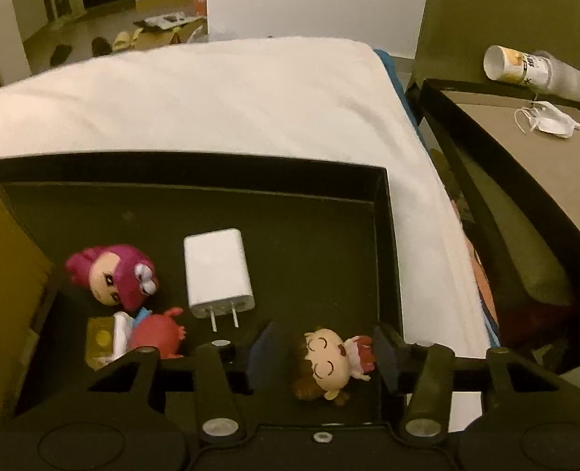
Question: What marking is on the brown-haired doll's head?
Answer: A simple drawn face

Question: How far is the small brown-haired doll at pixel [329, 363] from me, looking through this camera? Tell me briefly.
Answer: It's roughly 15.2 cm from the lens.

Question: Which one is more in the foreground, the red toy at pixel [156, 333] or the spot at pixel [570, 285]? Tell me briefly.
Answer: Looks like the red toy at pixel [156, 333].

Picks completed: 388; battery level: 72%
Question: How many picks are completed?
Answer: 388 picks are completed.

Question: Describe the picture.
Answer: A black gripper is over a dark tray holding small toy figures and a white plug adapter, with white cloth around the tray.

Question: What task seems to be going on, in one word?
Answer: Sorting

